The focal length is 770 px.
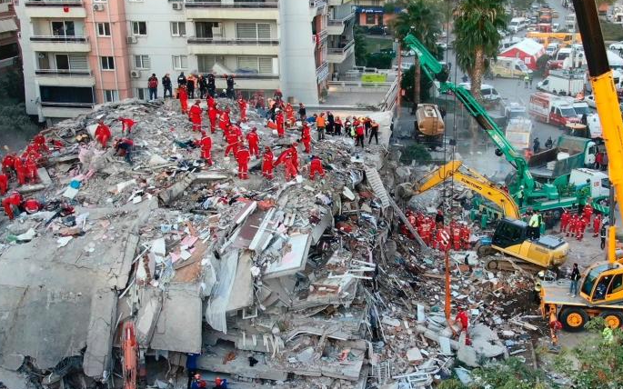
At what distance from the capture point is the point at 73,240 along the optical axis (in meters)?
20.8

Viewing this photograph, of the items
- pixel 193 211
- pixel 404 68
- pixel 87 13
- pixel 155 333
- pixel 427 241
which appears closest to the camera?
pixel 155 333

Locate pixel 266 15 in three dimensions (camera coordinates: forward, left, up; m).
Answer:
(38.64, 2.26, 8.90)

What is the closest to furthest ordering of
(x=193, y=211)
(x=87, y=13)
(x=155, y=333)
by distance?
(x=155, y=333), (x=193, y=211), (x=87, y=13)

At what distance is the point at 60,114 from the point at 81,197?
1982 cm

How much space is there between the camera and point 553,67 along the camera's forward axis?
2308 inches

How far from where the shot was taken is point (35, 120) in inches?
1678

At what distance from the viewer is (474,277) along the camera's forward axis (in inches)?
1030

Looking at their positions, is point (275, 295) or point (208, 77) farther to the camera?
point (208, 77)

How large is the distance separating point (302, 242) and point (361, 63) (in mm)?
39897

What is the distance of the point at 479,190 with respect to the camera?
2885 centimetres

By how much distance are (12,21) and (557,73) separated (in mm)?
34380

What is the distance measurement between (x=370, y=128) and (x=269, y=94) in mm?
9573

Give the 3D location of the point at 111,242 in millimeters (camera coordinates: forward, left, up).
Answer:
(20641, 5355, -1280)

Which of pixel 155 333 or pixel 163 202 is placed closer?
pixel 155 333

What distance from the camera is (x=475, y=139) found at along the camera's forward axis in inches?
1653

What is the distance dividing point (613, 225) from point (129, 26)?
27.3 meters

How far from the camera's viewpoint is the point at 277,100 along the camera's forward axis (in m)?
33.3

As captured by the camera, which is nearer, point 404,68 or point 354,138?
point 354,138

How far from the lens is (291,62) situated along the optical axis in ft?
133

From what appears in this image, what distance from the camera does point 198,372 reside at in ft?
64.2

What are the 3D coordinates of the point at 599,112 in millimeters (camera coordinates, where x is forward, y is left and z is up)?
(21088, -7917, 2259)

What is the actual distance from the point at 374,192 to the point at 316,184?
13.1 ft
